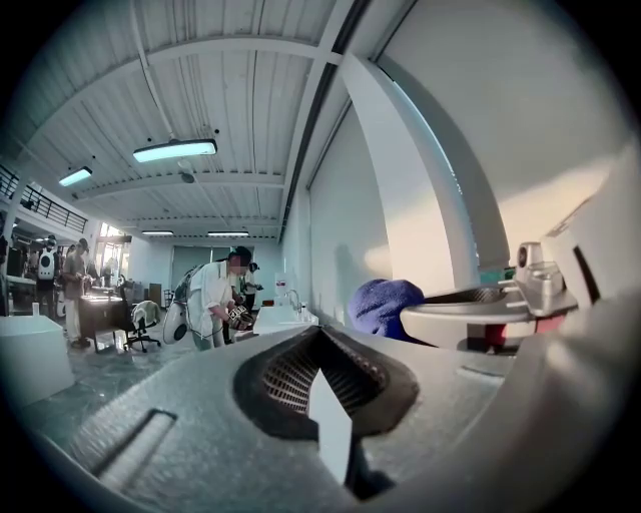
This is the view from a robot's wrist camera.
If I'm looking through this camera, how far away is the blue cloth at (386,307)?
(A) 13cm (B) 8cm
A
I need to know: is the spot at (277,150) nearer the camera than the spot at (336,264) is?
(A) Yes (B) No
B
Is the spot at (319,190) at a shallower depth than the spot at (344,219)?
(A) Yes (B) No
B
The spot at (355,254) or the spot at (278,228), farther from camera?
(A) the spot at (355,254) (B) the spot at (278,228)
B
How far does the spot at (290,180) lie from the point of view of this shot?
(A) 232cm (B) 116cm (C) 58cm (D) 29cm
A
